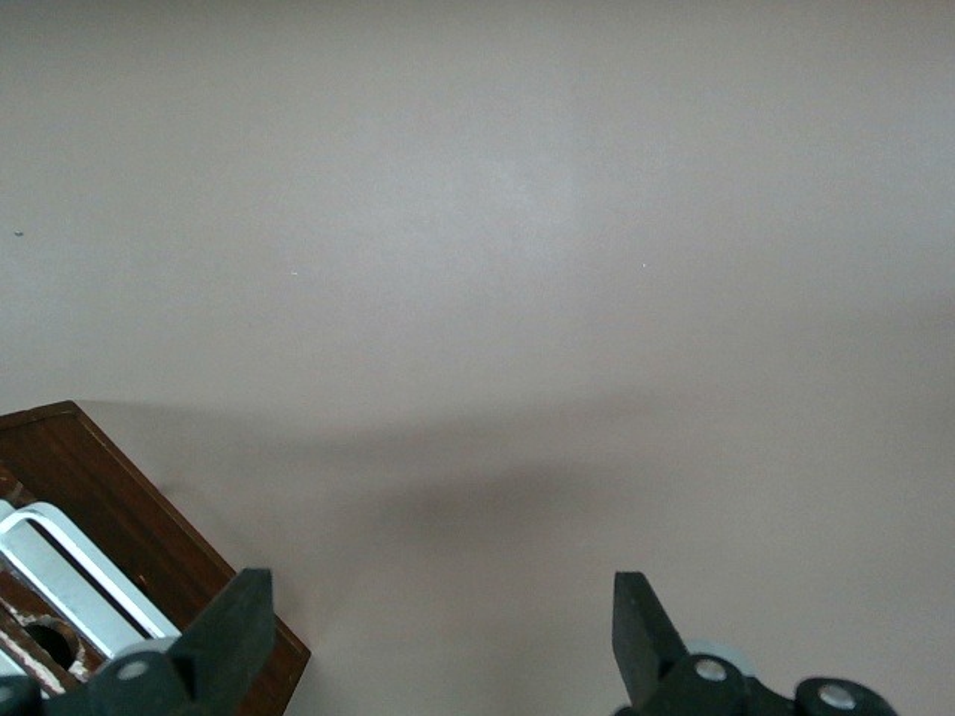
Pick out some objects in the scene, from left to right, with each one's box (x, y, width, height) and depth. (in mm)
1. dark brown wooden box: [0, 401, 310, 315]; 509 mm
2. silver metal bracket: [0, 500, 181, 176]; 421 mm

